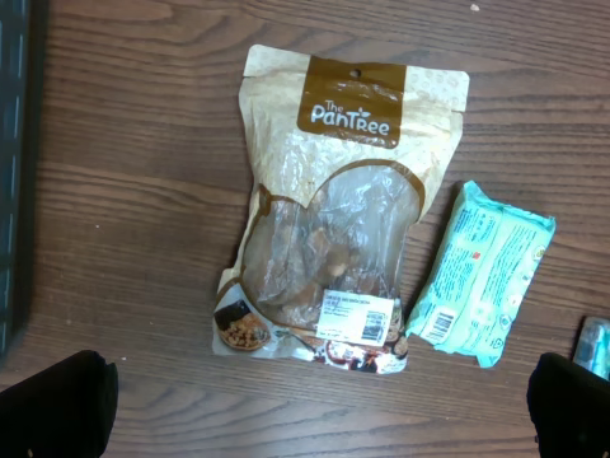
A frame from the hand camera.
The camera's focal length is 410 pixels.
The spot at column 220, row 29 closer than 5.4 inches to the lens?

No

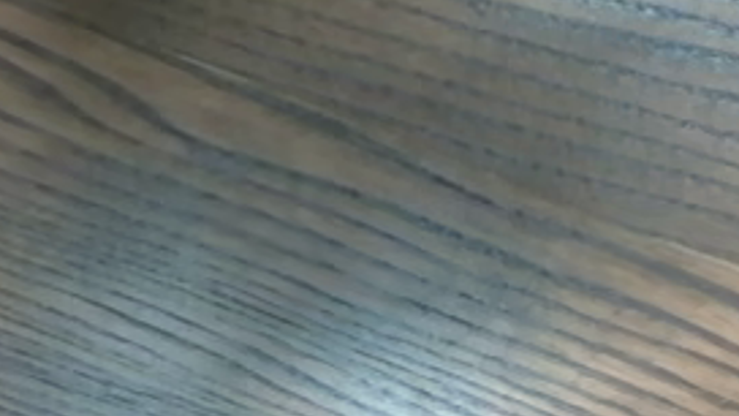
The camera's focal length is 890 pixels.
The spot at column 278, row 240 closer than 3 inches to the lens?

No

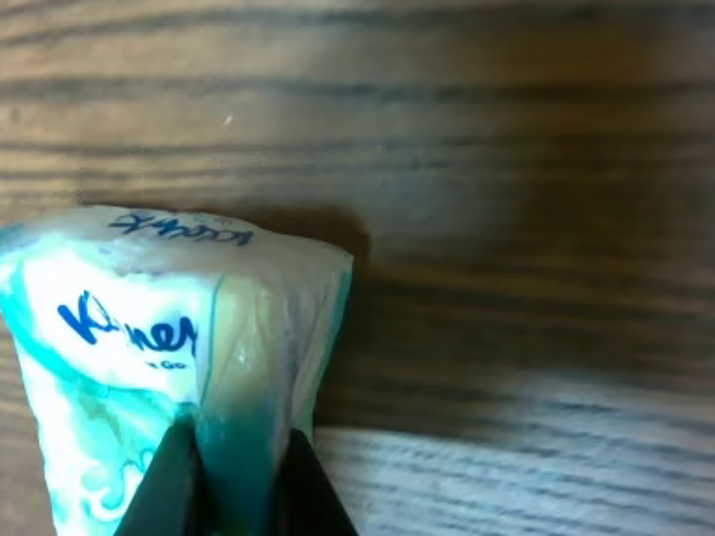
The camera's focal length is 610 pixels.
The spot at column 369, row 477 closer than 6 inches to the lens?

Yes

